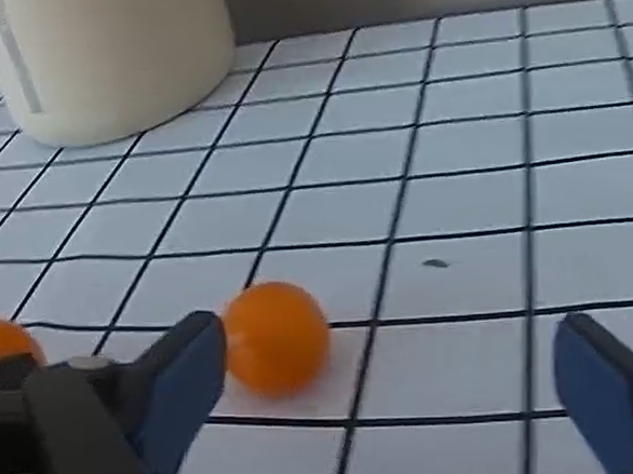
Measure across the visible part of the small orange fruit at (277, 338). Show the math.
Actual span ≈ 3.2 cm
Endpoints: (271, 281), (283, 394)
Span in the image = √((283 - 271)² + (394 - 281)²) = 114 px
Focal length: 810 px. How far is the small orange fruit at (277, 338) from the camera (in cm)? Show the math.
Distance = focal length · actual span / span in the image = 810 · 3.2 / 114 = 22.7 cm
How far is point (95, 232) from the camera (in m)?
0.321
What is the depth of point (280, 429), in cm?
21.2
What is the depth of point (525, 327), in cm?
22.9
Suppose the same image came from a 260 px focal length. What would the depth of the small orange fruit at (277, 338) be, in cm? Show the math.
Distance = focal length · actual span / span in the image = 260 · 3.2 / 114 = 7.3 cm
